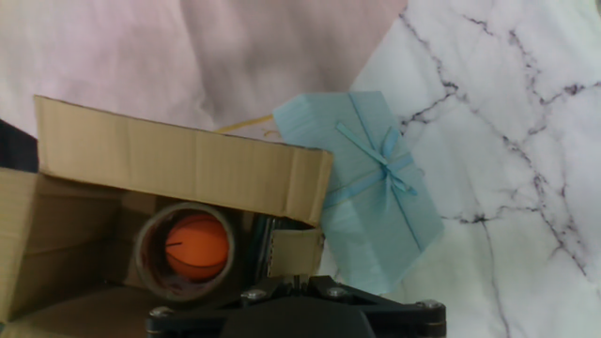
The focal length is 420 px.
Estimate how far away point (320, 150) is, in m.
0.274
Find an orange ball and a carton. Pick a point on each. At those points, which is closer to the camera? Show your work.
Orange ball: at (197, 248), depth ~ 37.7 cm
Carton: at (126, 165), depth ~ 28.9 cm
Depths: 28.9 < 37.7
Closer: carton
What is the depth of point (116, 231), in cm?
42.9
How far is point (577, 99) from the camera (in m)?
0.437
